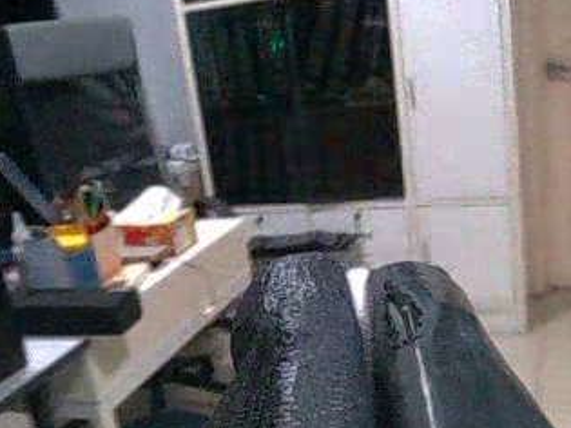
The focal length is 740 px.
point-to-point distance the surface at (301,305)–the surface at (425,311):
0.013 metres
distant one of the surface at (434,356), the surface at (100,369):
the surface at (100,369)
camera depth of the surface at (87,385):
1.107 metres
viewer distance to the surface at (425,311):
0.076 metres
the surface at (100,369) distance from the surface at (145,211):
0.390 metres
far object the surface at (301,305) vs the surface at (145,211):
the surface at (145,211)
measured distance the surface at (294,356) to the surface at (434,356):
0.013 metres
the surface at (294,356) distance from viewpoint:
0.068 metres
